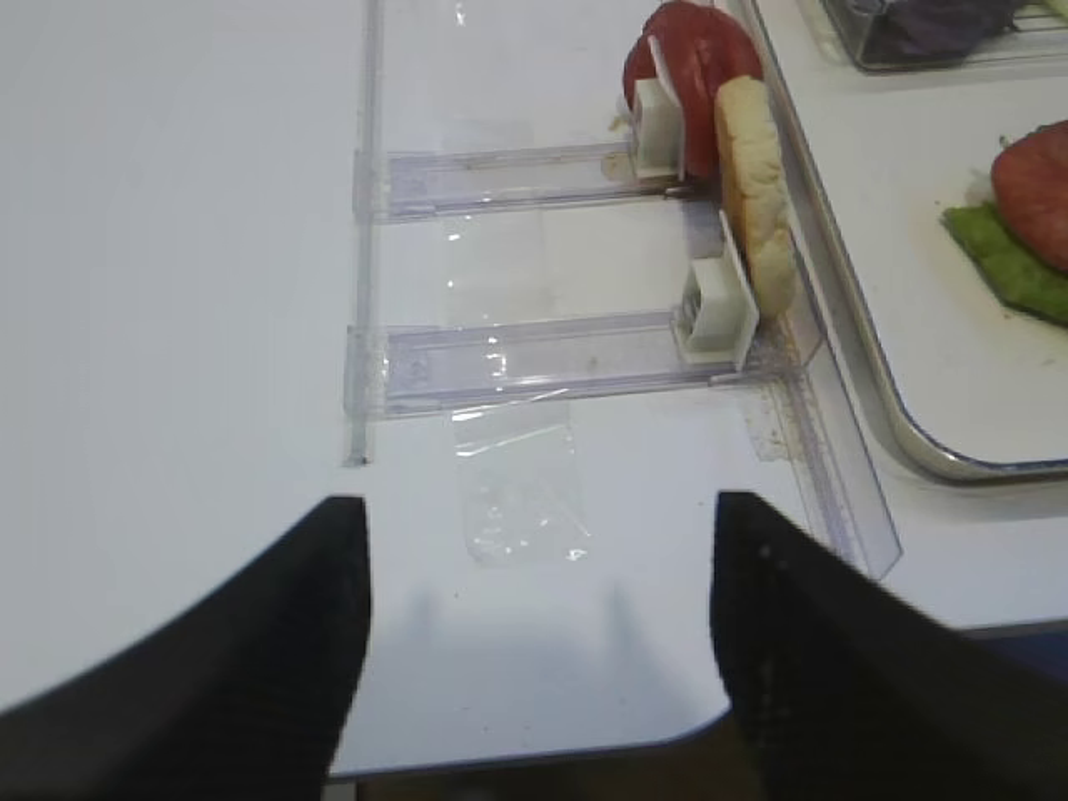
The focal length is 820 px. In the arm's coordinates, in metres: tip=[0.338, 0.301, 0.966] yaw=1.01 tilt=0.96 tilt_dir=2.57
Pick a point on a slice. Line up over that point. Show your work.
Slice: pixel (746, 137)
Where the gripper would land: (532, 738)
Error right in the image ≈ 0.072 m
Error up in the image ≈ 0.171 m
Image right, in the arm's axes = (cos(yaw), sin(yaw)) = (cos(1.01), sin(1.01)) = (0.532, 0.847)
Image up, in the arm's axes = (-sin(yaw), cos(yaw)) = (-0.847, 0.532)
Move = error right × image right + error up × image up = 0.072 × (0.532, 0.847) + 0.171 × (-0.847, 0.532) = (-0.107, 0.152) m
Target = tip + move = (0.338, 0.301) + (-0.107, 0.152) = (0.231, 0.453) m
Length of the move = √((-0.107)² + 0.152²) = 0.186 m
Already lined up (within 0.02 m)? 0.186 ≥ 0.02, so no
